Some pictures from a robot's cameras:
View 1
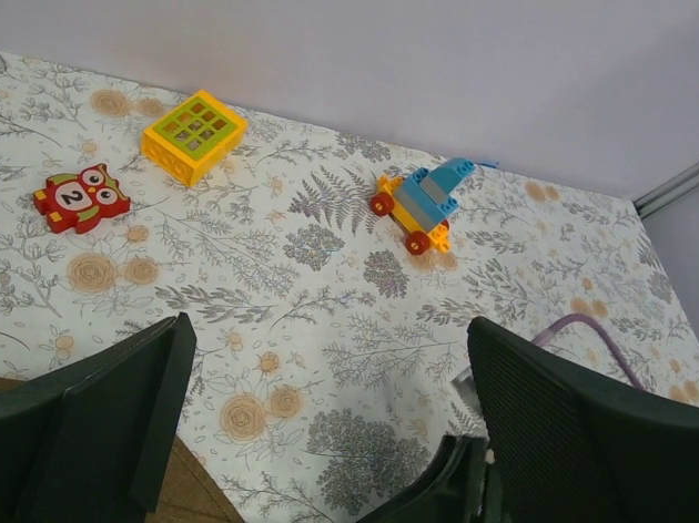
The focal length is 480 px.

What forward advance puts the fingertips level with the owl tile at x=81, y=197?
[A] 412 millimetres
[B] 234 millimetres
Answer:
B
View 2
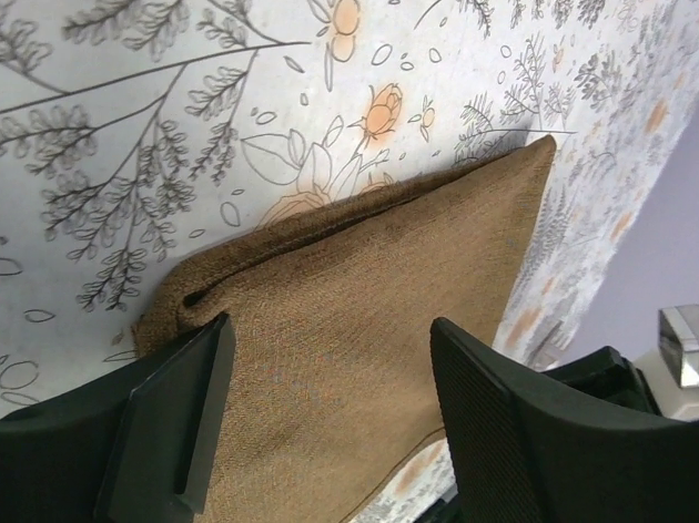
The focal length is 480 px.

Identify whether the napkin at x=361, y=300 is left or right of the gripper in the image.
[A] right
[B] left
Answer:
A
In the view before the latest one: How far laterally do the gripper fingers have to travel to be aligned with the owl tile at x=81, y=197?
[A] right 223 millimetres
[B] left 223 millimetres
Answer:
B
